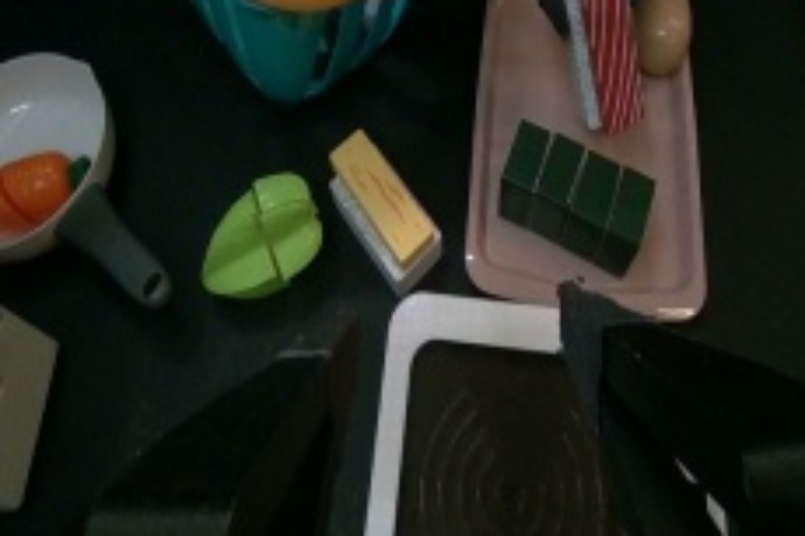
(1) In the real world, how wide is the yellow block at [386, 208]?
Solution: 3.7cm
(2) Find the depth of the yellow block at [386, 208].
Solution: 31.8cm
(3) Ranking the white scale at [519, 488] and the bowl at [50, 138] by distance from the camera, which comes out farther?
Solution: the bowl
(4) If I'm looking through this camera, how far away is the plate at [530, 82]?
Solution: 38.6cm
